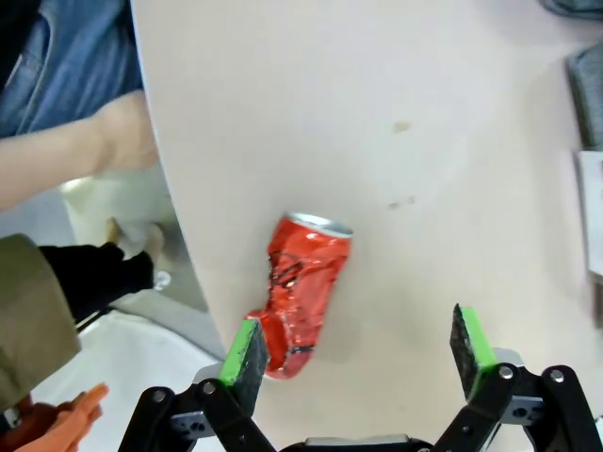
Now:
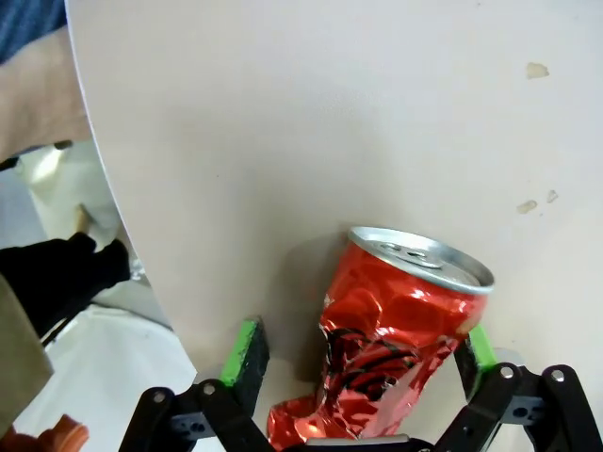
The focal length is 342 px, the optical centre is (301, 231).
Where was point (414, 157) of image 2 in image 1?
[322, 178]
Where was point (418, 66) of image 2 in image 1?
[326, 131]
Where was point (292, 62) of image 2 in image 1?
[264, 131]
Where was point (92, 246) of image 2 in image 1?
[121, 255]
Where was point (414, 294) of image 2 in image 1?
[311, 236]
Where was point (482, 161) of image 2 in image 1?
[362, 180]
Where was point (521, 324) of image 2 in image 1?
[403, 282]
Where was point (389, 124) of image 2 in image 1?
[309, 162]
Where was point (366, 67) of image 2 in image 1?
[299, 133]
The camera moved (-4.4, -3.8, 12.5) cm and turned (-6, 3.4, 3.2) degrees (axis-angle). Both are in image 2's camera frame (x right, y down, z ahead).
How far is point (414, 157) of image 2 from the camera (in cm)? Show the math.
In image 1: (322, 178)
Lens distortion: small
Corrected for the turn = (322, 178) rotated by (6, -3.4, -3.2) degrees = (298, 140)
Disparity in x = 298 − 414 = -116 px
Pixels from centre = 298 − 301 = -3 px
Depth = (focal length × move right − pixels from centre × move ahead) ÷ disparity = (342 × (-4.4) − (-3) × 12.5) ÷ (-116) = (-1504.8 − (-37.5)) ÷ (-116) = -1467.3 ÷ (-116) = 12.6 cm
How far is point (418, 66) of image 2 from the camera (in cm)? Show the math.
In image 1: (326, 131)
Lens distortion: too large to triangulate
Depth ≈ 11.1 cm
